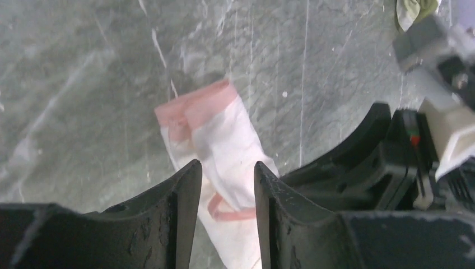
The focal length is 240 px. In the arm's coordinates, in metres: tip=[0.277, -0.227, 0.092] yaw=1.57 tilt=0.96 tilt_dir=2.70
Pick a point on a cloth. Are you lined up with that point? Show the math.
Cloth: pixel (206, 129)
Going straight down, the gripper lands at: (190, 152)
Offset right in the image ≈ 0.013 m
Offset up in the image ≈ 0.019 m
Image right, in the arm's axes = (cos(yaw), sin(yaw)) = (cos(1.57), sin(1.57)) = (0.001, 1.000)
Image up, in the arm's axes = (-sin(yaw), cos(yaw)) = (-1.000, 0.001)
Move = offset right × image right + offset up × image up = 0.013 × (0.001, 1.000) + 0.019 × (-1.000, 0.001) = (-0.019, 0.013) m
Goal = tip + move = (0.277, -0.227) + (-0.019, 0.013) = (0.258, -0.214) m
Distance to move = √((-0.019)² + 0.013²) = 0.023 m
Lined up (within 0.02 m)? 0.023 ≥ 0.02, so no
